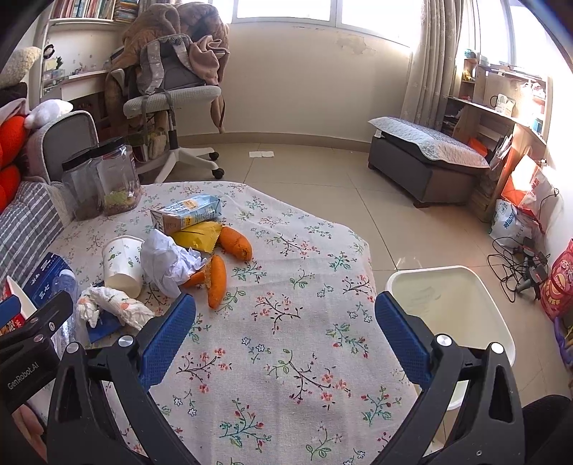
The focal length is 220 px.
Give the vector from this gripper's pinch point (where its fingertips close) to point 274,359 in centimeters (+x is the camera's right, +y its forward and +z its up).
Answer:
(-1.3, 6.5, -8.8)

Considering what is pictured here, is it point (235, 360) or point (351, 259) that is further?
point (351, 259)

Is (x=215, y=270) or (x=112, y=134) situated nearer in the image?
(x=215, y=270)

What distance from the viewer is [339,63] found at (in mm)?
1276

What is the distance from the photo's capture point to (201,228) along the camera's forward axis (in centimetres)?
32.6

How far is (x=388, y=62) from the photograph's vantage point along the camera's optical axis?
1.218 m

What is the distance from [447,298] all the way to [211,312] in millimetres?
424

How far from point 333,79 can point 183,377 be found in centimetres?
185.0

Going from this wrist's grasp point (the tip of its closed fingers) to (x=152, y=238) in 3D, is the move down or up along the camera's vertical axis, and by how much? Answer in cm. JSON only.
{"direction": "up", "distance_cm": 3.2}

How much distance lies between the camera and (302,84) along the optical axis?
1405 mm

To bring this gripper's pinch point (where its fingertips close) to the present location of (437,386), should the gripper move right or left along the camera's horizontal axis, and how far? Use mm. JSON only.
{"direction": "right", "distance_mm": 43}

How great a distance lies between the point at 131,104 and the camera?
25.22 inches

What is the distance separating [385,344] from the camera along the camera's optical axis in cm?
20.0

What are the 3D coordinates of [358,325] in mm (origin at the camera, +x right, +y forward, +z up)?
(79, 222, -102)

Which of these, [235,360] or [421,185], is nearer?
[235,360]

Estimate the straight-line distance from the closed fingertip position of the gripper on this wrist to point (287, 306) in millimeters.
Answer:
124

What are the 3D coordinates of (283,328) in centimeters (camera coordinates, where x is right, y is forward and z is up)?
(-0.4, 22.3, -10.2)

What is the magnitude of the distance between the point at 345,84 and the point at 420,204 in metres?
1.100

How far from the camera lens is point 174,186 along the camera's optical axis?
18.93 inches

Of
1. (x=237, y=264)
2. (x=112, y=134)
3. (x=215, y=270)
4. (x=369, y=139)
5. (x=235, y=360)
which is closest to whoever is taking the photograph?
(x=235, y=360)

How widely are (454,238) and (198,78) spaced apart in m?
1.438

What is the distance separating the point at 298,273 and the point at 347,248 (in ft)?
0.310

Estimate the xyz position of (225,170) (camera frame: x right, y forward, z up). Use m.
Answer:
(-0.359, 1.218, 0.369)

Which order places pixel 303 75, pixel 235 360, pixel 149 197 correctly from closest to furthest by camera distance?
1. pixel 235 360
2. pixel 149 197
3. pixel 303 75

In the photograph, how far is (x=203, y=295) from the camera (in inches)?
10.03

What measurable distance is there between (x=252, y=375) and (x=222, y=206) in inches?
12.49

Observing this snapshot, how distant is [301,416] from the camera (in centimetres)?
14.8
